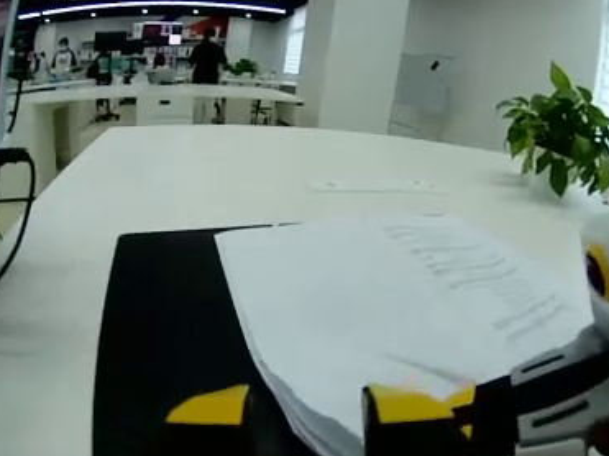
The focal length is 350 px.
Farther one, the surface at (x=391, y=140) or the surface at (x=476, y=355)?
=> Of the surface at (x=391, y=140) and the surface at (x=476, y=355), the more remote from the camera is the surface at (x=391, y=140).
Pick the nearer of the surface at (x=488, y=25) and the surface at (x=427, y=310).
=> The surface at (x=488, y=25) and the surface at (x=427, y=310) differ in depth, and the closer of them is the surface at (x=427, y=310).
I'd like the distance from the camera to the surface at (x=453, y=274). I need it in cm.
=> The surface at (x=453, y=274) lies at roughly 34 centimeters from the camera.
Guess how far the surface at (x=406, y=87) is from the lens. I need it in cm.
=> The surface at (x=406, y=87) appears at a camera distance of 345 centimeters.
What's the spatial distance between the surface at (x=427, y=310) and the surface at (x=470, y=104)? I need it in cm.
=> A string stretched from the surface at (x=427, y=310) to the surface at (x=470, y=104) would measure 323 centimeters.
